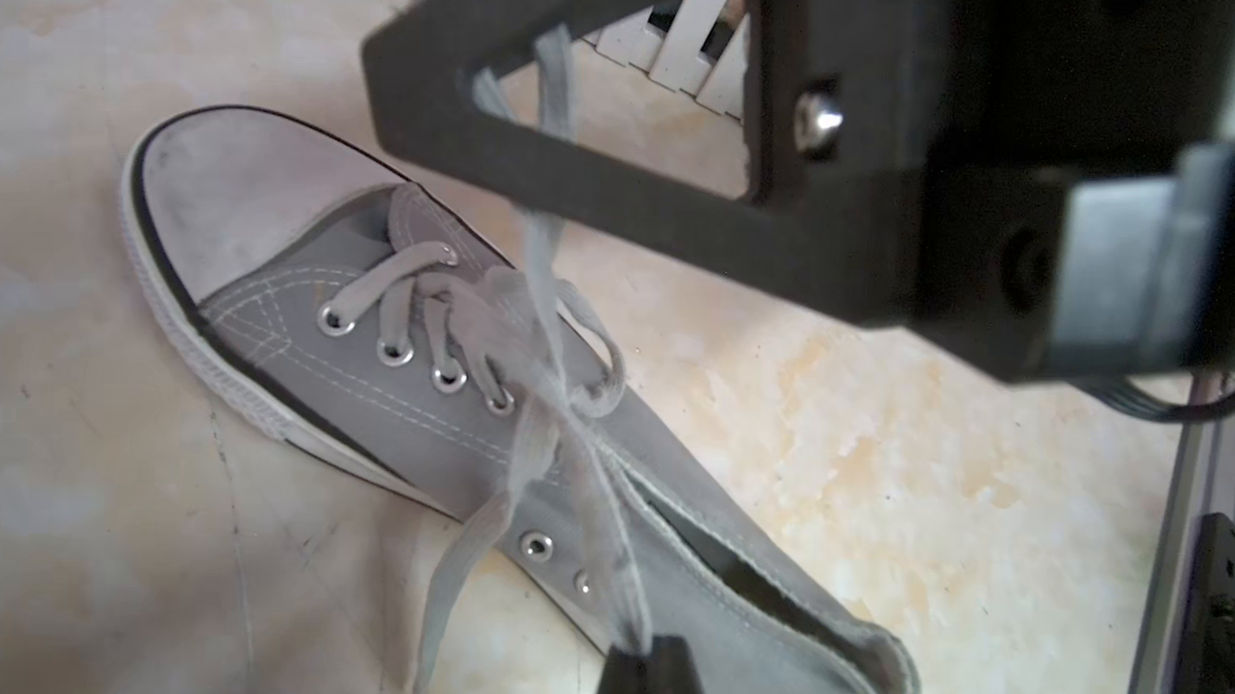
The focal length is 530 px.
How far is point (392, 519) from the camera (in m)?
0.165
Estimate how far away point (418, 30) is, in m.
0.073
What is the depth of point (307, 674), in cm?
14.3
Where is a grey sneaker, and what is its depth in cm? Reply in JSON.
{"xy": [316, 280], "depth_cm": 14.1}
